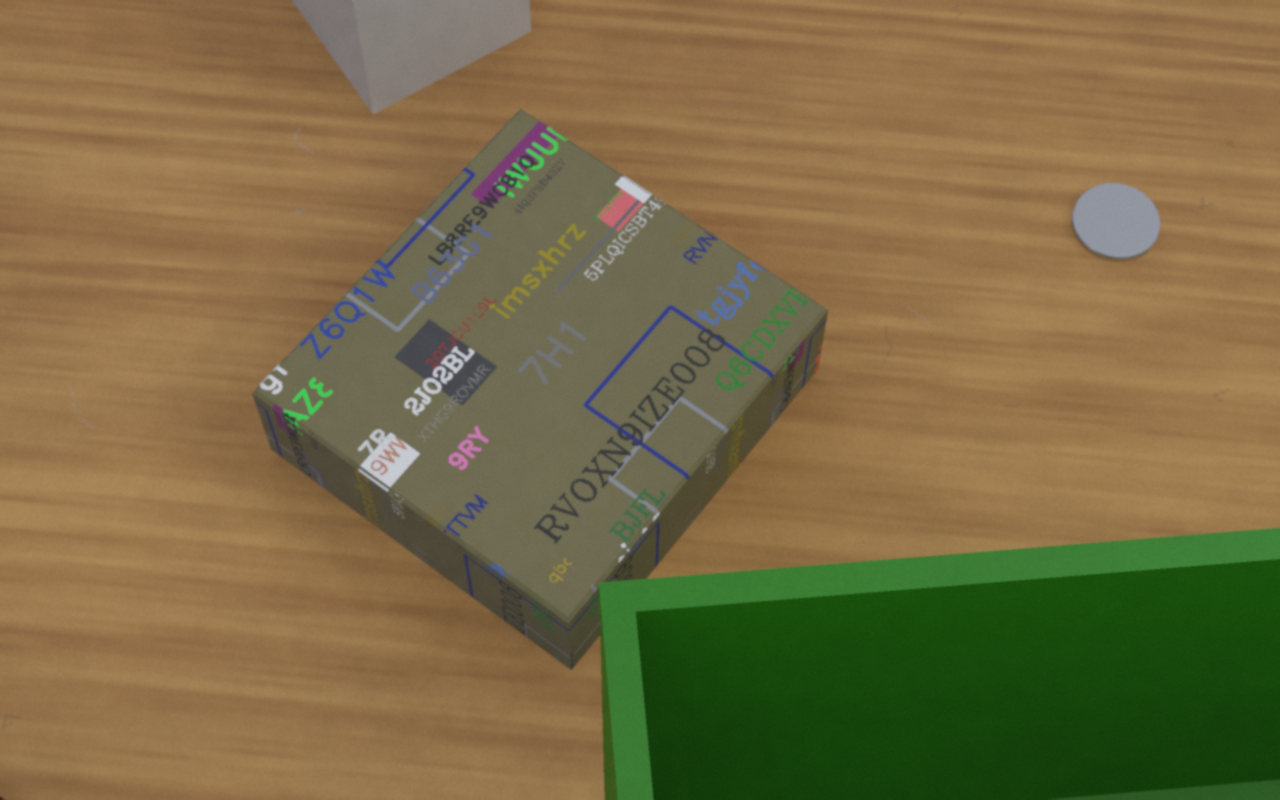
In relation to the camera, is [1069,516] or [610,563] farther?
[1069,516]

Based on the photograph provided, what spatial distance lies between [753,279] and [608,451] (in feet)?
0.156

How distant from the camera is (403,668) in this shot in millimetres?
430

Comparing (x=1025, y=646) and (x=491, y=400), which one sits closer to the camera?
(x=1025, y=646)

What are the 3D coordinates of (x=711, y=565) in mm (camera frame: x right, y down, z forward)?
(14, 33, 440)

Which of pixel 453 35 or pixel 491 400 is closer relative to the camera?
pixel 491 400

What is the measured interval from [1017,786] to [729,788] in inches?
2.21

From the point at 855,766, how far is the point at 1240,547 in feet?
0.318

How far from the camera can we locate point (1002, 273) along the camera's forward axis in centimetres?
47.1

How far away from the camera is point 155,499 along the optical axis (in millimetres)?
446

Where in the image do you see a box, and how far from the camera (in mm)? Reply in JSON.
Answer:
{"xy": [542, 382], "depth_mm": 427}

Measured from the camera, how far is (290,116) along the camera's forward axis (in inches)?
19.18

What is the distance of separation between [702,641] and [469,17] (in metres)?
0.203

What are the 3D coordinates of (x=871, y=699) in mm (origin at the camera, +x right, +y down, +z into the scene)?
(37, 48, 352)

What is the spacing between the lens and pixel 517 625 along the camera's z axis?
16.93 inches

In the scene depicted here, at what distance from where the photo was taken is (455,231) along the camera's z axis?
0.442 m

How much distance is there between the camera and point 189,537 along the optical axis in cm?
44.2

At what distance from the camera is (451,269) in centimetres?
43.9
